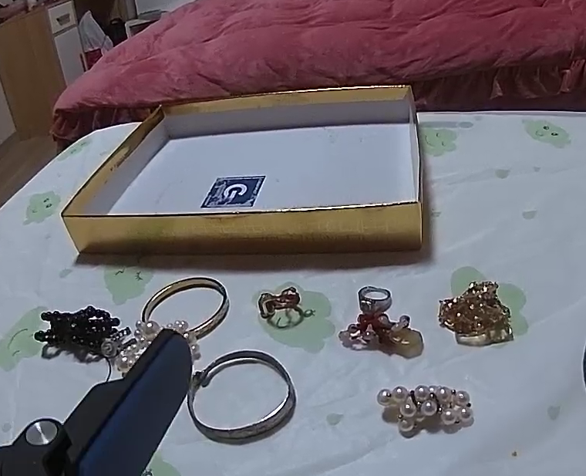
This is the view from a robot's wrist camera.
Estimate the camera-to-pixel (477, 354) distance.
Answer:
approx. 0.231 metres
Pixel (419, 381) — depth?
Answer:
approx. 0.226 metres
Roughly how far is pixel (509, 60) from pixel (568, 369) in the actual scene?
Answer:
approx. 0.915 metres
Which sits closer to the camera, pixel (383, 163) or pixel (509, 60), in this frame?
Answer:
pixel (383, 163)
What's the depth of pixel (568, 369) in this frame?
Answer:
approx. 0.207 metres
